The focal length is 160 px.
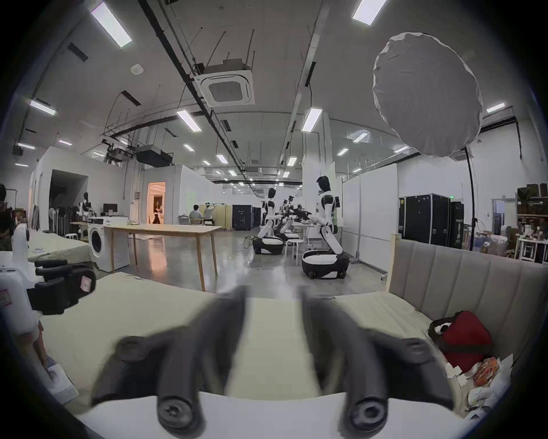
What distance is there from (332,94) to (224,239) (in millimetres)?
6541

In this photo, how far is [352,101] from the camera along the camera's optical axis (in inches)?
173.76

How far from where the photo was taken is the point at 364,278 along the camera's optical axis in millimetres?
2141

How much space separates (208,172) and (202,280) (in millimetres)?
8256

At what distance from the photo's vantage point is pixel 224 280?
2153 mm

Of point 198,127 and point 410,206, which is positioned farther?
point 198,127

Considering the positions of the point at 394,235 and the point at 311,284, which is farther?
the point at 311,284

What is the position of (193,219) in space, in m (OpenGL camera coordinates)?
(-3.125, 0.018, -5.803)

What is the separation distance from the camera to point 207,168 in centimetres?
856.2

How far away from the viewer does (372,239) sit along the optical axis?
254.1 cm

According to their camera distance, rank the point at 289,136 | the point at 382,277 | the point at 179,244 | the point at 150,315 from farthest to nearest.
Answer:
the point at 289,136, the point at 179,244, the point at 382,277, the point at 150,315

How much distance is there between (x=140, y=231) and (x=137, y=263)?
1387mm

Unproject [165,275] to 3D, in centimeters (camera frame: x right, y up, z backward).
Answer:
(-168.9, -85.6, -205.1)

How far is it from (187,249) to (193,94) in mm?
3869

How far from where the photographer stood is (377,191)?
2414 mm

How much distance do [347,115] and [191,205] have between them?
803.8 centimetres

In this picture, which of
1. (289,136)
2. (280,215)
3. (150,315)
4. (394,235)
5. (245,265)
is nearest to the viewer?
(150,315)

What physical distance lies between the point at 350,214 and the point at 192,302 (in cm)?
346.7

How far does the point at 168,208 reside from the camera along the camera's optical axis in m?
6.14

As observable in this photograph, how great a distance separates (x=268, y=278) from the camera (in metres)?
2.31

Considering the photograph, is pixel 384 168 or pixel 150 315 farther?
pixel 384 168

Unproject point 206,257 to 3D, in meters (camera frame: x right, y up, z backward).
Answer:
(-1.493, -0.826, -3.306)

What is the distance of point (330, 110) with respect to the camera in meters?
5.22
